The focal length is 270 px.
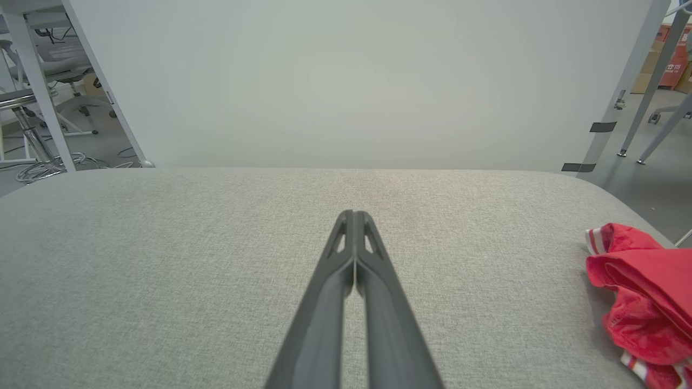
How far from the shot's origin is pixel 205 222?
1.089 feet

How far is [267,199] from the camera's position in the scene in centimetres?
37.3

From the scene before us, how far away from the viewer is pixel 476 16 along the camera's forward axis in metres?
0.464

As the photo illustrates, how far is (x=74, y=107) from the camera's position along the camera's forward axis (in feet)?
7.029

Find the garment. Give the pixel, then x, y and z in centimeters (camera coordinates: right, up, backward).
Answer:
(638, 292), at (22.6, -7.7, -19.1)

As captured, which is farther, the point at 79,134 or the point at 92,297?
the point at 79,134

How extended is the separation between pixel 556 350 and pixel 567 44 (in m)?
0.528

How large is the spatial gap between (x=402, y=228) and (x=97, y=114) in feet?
10.230

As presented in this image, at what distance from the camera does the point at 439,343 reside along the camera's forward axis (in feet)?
0.657

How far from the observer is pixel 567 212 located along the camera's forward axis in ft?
1.086

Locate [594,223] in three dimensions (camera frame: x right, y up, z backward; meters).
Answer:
(0.305, -0.038, -0.311)

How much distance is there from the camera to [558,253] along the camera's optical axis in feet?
0.884

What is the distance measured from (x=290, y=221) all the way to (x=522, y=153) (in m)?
0.546

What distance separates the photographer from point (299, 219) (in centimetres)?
32.9

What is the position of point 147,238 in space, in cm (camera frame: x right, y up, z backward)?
(-23.5, -5.4, -31.1)

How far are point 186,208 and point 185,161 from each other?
0.517 meters

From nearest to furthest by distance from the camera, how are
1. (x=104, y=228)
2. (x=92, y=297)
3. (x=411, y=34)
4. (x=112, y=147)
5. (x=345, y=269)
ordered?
(x=345, y=269)
(x=92, y=297)
(x=104, y=228)
(x=411, y=34)
(x=112, y=147)

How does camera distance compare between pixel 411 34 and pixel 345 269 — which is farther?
pixel 411 34
